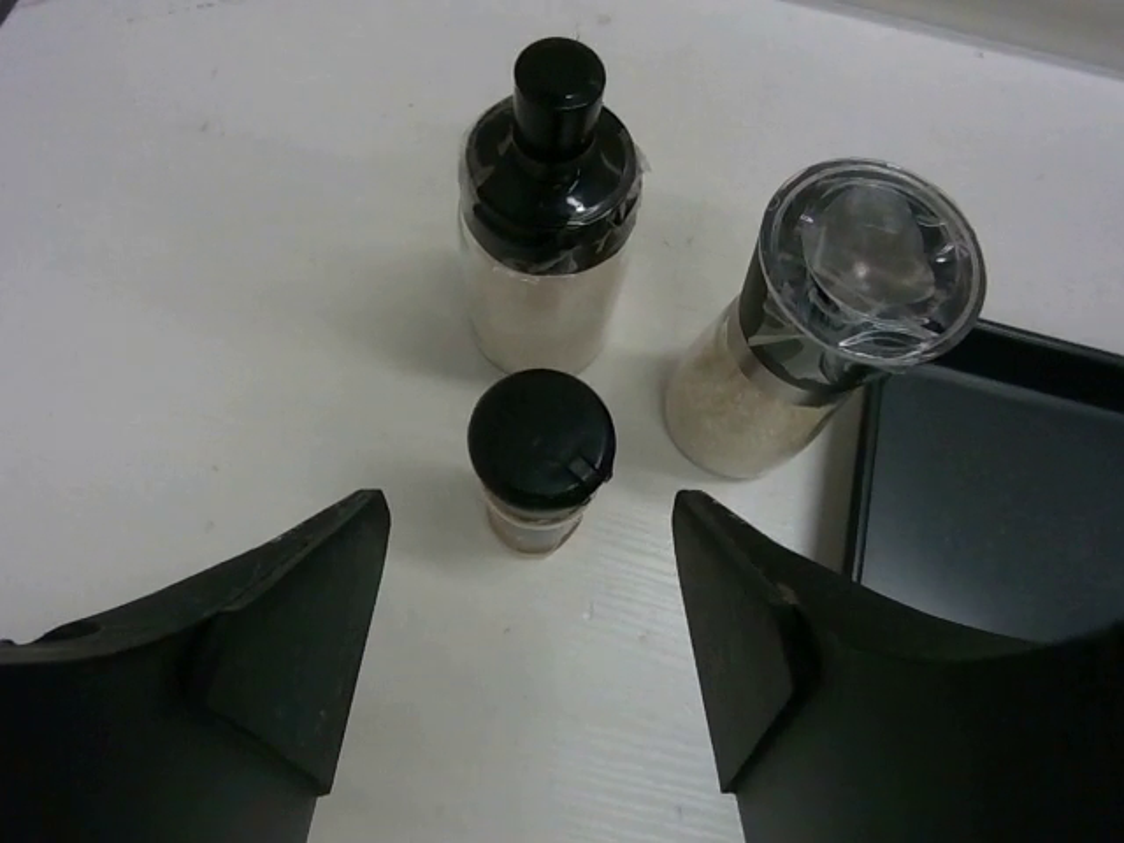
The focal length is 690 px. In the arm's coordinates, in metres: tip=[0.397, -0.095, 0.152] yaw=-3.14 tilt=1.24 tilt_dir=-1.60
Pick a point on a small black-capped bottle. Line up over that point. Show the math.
Small black-capped bottle: at (540, 429)
Where the gripper would land: (510, 591)
Error right in the image: about 0.005 m
Error up in the image: about 0.030 m
Image right, in the arm's axes = (cos(yaw), sin(yaw)) = (cos(-3.14), sin(-3.14)) = (-1.000, -0.002)
Image up, in the arm's axes = (-sin(yaw), cos(yaw)) = (0.002, -1.000)
Move = error right * image right + error up * image up = 0.005 * (-1.000, -0.002) + 0.030 * (0.002, -1.000) = (-0.005, -0.030) m
Target = tip + move = (0.397, -0.095) + (-0.005, -0.030) = (0.392, -0.125) m
Distance to move = sqrt((-0.005)^2 + (-0.030)^2) = 0.030 m
Lined up to begin with (within 0.02 m)? 0.030 >= 0.02, so no
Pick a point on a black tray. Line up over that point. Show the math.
Black tray: at (989, 496)
Where the gripper would land: (510, 591)
Error right in the image: about 0.212 m
Error up in the image: about 0.042 m
Image right, in the arm's axes = (cos(yaw), sin(yaw)) = (cos(-3.14), sin(-3.14)) = (-1.000, -0.002)
Image up, in the arm's axes = (-sin(yaw), cos(yaw)) = (0.002, -1.000)
Move = error right * image right + error up * image up = 0.212 * (-1.000, -0.002) + 0.042 * (0.002, -1.000) = (-0.212, -0.042) m
Target = tip + move = (0.397, -0.095) + (-0.212, -0.042) = (0.185, -0.137) m
Distance to move = sqrt((-0.212)^2 + (-0.042)^2) = 0.216 m
Lined up to begin with (within 0.02 m)? 0.216 >= 0.02, so no
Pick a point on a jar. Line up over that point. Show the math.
Jar: at (864, 285)
Where the gripper would land: (510, 591)
Error right in the image: about 0.088 m
Error up in the image: about 0.061 m
Image right, in the arm's axes = (cos(yaw), sin(yaw)) = (cos(-3.14), sin(-3.14)) = (-1.000, -0.002)
Image up, in the arm's axes = (-sin(yaw), cos(yaw)) = (0.002, -1.000)
Move = error right * image right + error up * image up = 0.088 * (-1.000, -0.002) + 0.061 * (0.002, -1.000) = (-0.088, -0.061) m
Target = tip + move = (0.397, -0.095) + (-0.088, -0.061) = (0.309, -0.156) m
Distance to move = sqrt((-0.088)^2 + (-0.061)^2) = 0.107 m
Lined up to begin with (within 0.02 m)? 0.107 >= 0.02, so no
